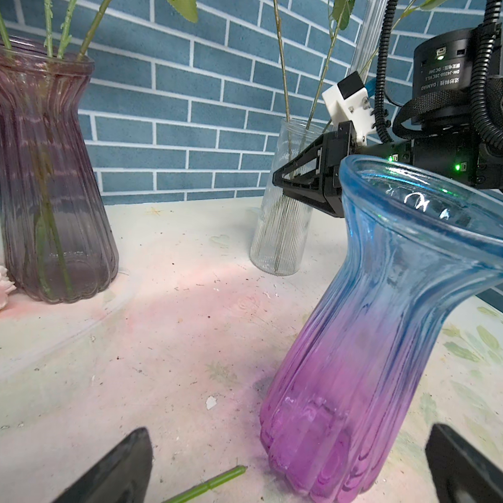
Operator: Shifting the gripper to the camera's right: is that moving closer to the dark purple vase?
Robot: no
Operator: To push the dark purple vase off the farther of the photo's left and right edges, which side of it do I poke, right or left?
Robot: left
